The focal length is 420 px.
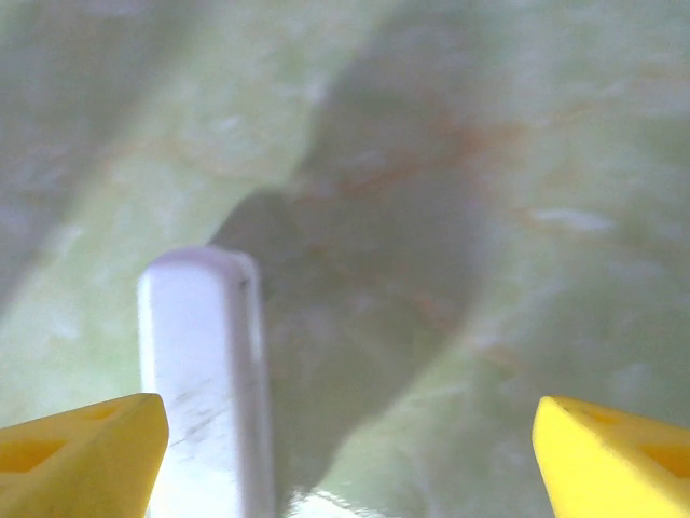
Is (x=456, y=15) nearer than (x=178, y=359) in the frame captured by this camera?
No

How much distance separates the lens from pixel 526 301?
0.512 feet

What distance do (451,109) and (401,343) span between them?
0.296 ft

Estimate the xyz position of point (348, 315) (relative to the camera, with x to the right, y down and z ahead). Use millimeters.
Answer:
(1, 21, 156)

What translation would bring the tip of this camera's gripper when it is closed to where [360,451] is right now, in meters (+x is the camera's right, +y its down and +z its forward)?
(0.005, 0.040, 0.058)

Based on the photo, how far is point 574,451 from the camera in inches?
3.11

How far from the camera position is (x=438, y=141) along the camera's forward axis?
160 millimetres

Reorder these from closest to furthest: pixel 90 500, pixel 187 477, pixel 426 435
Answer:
pixel 90 500, pixel 187 477, pixel 426 435

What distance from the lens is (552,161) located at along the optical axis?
159 millimetres

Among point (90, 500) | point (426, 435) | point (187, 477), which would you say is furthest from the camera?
point (426, 435)

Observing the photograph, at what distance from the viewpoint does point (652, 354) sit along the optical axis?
154 millimetres

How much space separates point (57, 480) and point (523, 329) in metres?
0.143

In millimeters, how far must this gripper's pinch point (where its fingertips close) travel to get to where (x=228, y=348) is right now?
41

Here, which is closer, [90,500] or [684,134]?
[90,500]

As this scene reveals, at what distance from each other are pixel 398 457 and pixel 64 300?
5.37 inches

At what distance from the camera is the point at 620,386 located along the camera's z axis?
154 mm

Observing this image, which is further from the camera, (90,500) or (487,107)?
(487,107)

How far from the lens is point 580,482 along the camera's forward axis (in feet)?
0.254

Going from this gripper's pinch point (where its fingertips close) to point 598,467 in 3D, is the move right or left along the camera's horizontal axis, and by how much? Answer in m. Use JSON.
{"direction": "right", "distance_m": 0.042}

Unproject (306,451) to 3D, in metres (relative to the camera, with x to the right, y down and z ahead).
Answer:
(-0.014, 0.070, 0.153)

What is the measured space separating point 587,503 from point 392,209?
10.7cm

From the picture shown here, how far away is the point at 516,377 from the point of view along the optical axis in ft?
0.506

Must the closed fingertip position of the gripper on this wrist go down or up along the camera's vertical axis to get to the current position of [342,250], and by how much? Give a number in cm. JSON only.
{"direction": "up", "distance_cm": 3.3}

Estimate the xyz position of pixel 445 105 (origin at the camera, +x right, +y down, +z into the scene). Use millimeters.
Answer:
(38, -58, 161)

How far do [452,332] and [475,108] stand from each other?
85 mm

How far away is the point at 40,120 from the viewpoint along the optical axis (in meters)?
0.161

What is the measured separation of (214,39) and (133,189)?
6.6 centimetres
